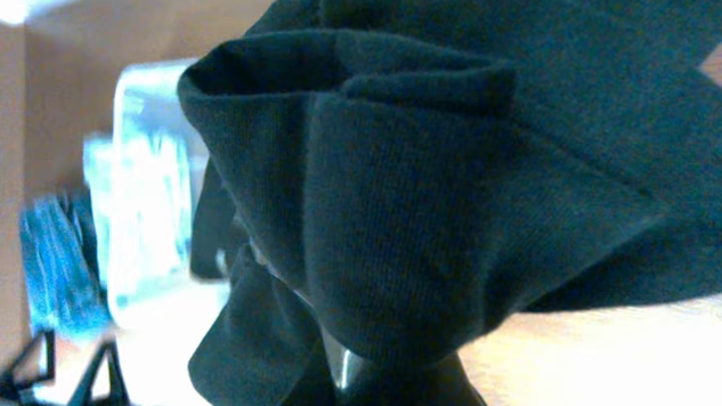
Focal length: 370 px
What's the distance to point column 172, row 29 from the camera position?
=> About 57.7 cm
I'd like to know how much farther point column 22, row 187 is than point column 120, row 331 from where the camera is.
=> About 17.5 cm
What is the distance between point column 175, row 275 and point column 341, row 359, measured point to point?
=> About 57.8 cm
Are the camera and point column 341, row 359 separated by more than 3 cm?
=> Yes
Is point column 30, row 217 less than 100 cm out from the lens?
=> Yes
